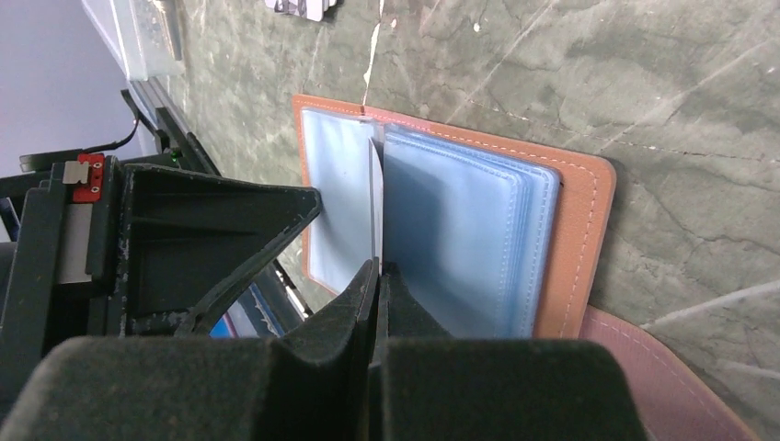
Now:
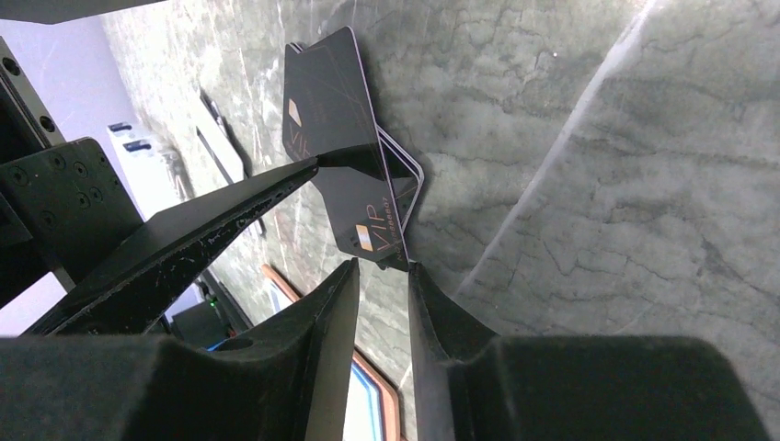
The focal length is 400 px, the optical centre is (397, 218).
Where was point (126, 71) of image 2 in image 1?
out of view
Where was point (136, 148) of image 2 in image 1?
out of view
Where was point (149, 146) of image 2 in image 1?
out of view
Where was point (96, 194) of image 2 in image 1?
moved
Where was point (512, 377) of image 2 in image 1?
on the gripper
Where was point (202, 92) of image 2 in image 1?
out of view
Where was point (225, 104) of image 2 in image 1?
out of view
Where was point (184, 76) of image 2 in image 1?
out of view
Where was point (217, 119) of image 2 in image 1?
out of view
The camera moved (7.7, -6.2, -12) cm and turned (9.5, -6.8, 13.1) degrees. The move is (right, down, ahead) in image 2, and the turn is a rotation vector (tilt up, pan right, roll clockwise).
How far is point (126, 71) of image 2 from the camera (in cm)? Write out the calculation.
Match in image 1: out of view, so can't triangulate
Estimated depth ≈ 53.3 cm
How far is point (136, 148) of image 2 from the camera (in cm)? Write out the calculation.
Match in image 1: out of view, so can't triangulate
Estimated depth ≈ 44.1 cm
